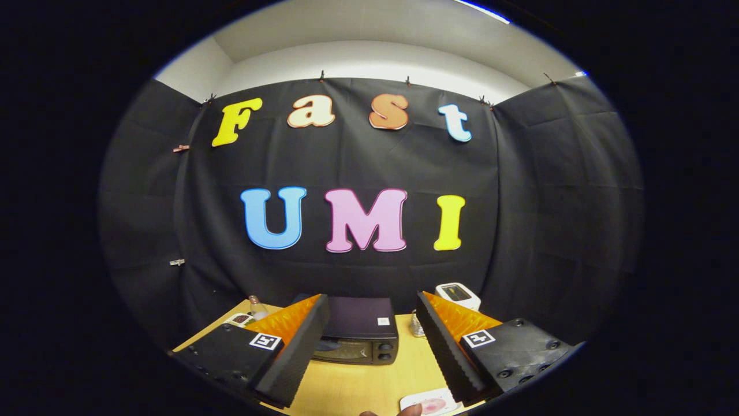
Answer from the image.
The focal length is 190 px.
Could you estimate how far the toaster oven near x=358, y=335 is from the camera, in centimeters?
37.2

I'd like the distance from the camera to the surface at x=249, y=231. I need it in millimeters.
751

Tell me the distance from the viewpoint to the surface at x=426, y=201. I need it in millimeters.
870

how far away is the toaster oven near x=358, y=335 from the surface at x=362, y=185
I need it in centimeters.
66.7

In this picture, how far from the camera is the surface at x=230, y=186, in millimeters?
733

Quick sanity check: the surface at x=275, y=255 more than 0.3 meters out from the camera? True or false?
true

